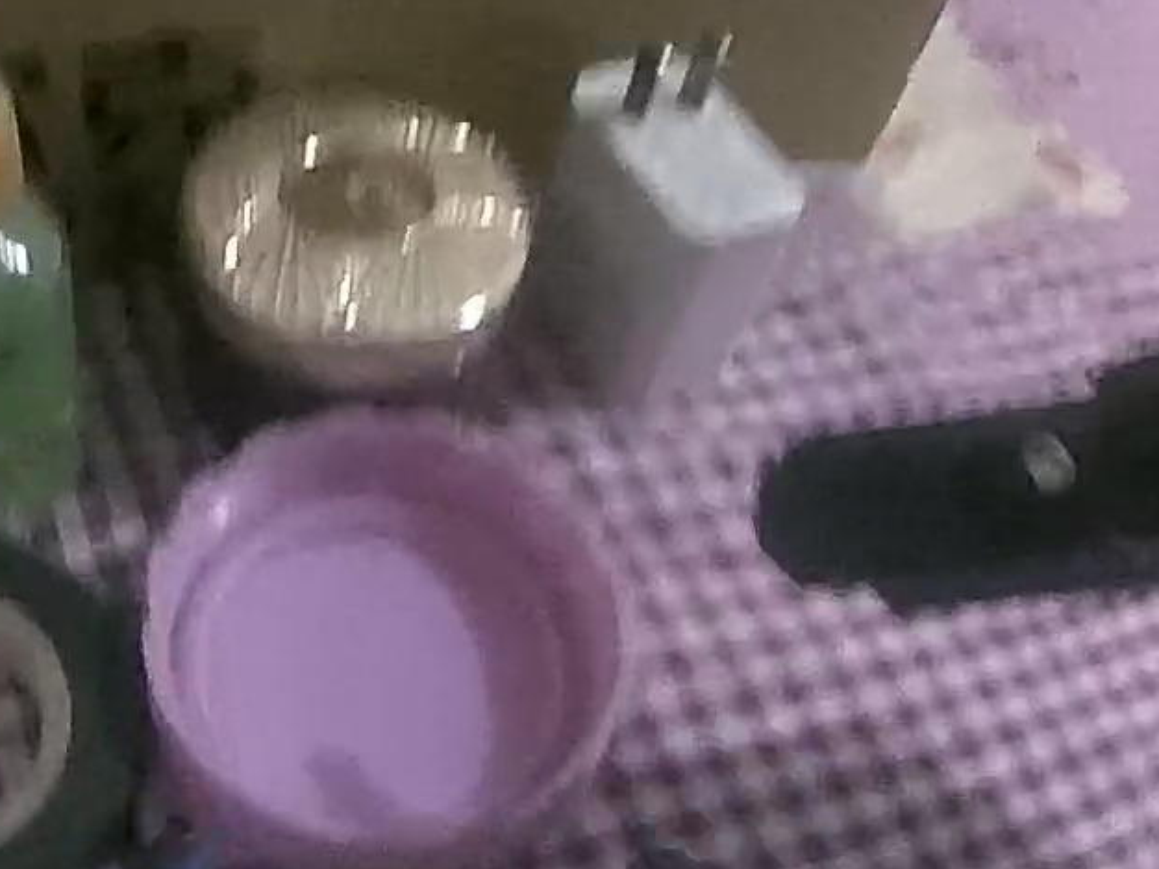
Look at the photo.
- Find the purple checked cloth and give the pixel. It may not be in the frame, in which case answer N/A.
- x=974, y=666
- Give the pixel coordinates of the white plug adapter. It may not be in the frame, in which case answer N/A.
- x=669, y=219
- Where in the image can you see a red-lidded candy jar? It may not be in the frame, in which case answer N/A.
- N/A
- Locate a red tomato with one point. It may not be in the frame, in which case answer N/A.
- N/A
